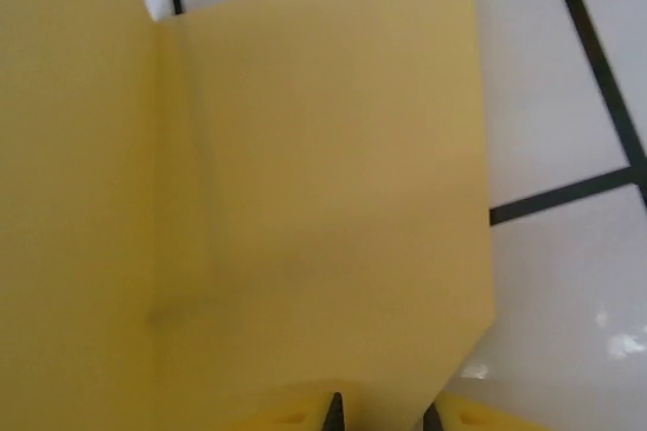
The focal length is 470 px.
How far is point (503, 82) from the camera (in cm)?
10.7
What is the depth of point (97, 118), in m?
0.102
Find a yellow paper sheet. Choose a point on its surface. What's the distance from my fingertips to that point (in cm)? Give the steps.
Where the fingertips would meet: at (384, 414), depth ≈ 9.4 cm
Yellow paper sheet: at (325, 232), depth ≈ 10.9 cm
Forward = object depth - fingertip depth = 10.9 - 9.4 = 1.5 cm
Right of the fingertips ≈ -1.3 cm
Down from the fingertips ≈ -3.7 cm
Total distance = √(forward² + right² + down²) = √(1.5² + (-1.3)² + (-3.7)²) = 4.2 cm
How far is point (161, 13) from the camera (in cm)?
14.1
